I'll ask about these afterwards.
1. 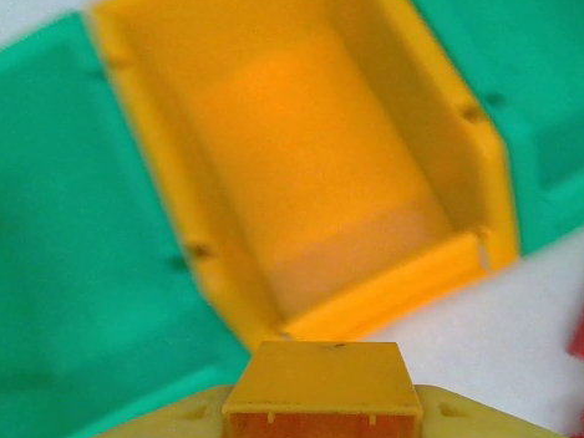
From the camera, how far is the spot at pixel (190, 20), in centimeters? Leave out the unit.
23.6

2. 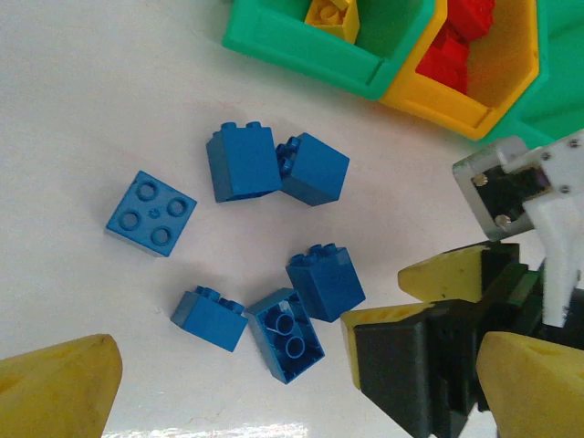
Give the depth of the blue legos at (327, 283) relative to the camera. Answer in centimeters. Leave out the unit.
22.4

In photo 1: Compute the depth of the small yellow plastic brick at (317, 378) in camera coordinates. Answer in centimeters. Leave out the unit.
8.0

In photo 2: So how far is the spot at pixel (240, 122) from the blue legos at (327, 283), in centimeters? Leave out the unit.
12.0

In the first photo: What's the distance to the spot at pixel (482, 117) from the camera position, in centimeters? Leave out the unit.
17.7

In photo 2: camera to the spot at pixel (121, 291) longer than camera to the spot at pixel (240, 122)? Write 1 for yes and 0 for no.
0

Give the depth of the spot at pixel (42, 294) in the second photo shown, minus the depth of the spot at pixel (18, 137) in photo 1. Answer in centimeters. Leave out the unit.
-7.6

